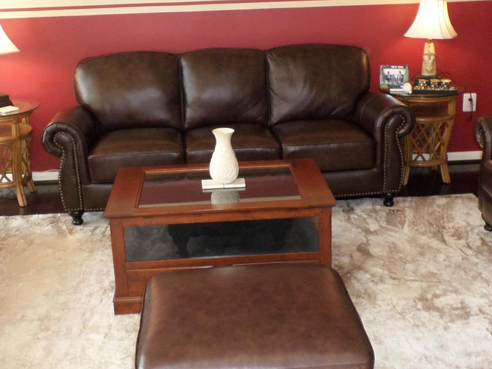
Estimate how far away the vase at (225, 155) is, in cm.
348.8
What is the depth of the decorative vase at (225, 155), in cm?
348.8
